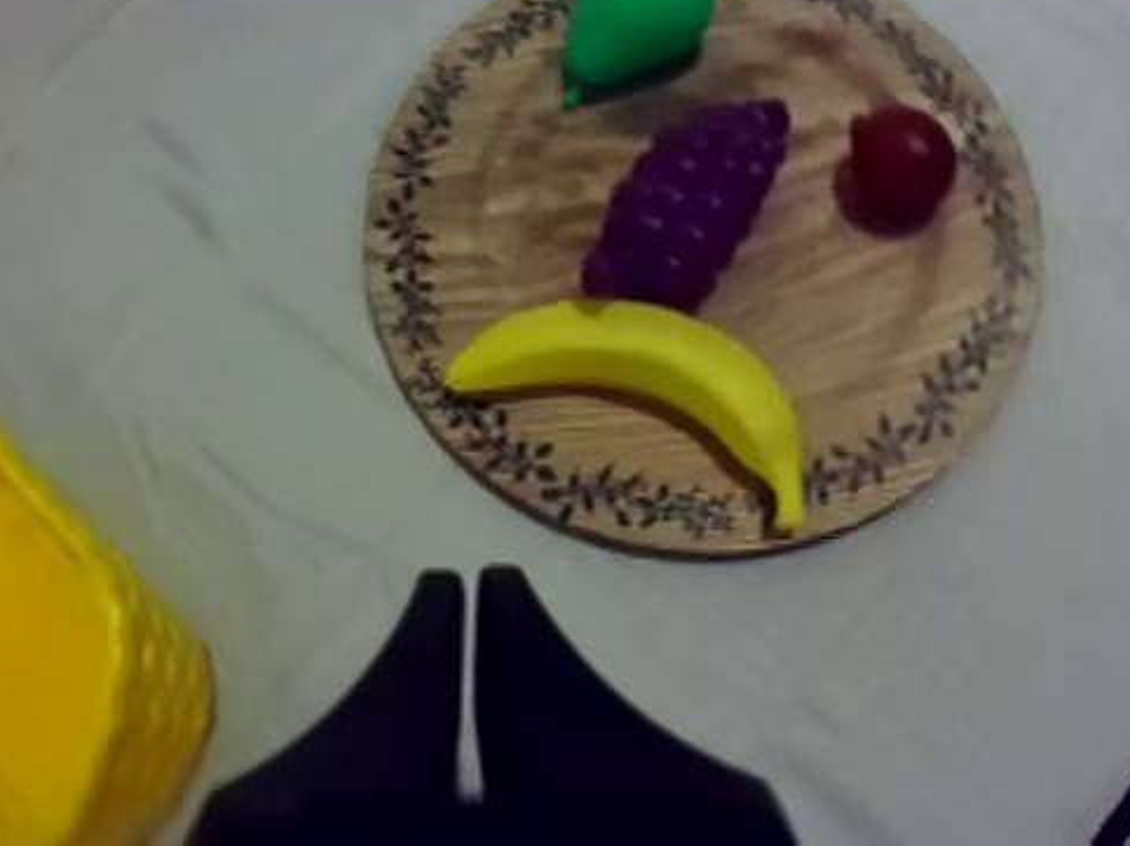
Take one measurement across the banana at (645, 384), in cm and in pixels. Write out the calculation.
Physical span ≈ 13.5 cm
Opposite edges: (498, 321), (800, 451)
Apparent span = sqrt((800 - 498)^2 + (451 - 321)^2) = 329 px
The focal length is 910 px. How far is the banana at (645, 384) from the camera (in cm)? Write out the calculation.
Distance from the camera = focal length * physical span / apparent span = 910 * 13.5 / 329 = 37.3 cm
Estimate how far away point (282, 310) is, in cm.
45.0
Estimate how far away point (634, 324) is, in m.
0.36
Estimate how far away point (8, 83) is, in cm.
53.2
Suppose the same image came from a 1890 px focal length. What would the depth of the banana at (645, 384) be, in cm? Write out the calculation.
Distance from the camera = focal length * physical span / apparent span = 1890 * 13.5 / 329 = 77.6 cm
